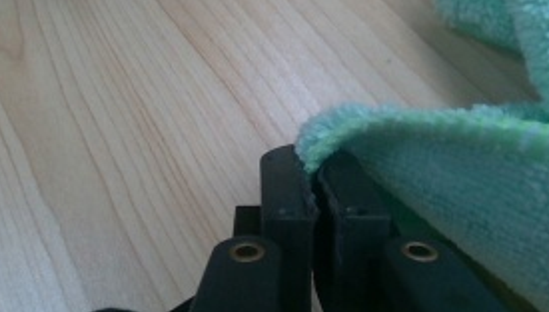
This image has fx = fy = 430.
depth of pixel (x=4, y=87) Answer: about 153 millimeters
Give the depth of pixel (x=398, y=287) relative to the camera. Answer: about 64 millimeters
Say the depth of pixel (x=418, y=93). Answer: about 137 millimeters
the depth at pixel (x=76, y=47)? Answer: about 158 millimeters
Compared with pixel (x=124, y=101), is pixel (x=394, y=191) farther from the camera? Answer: no
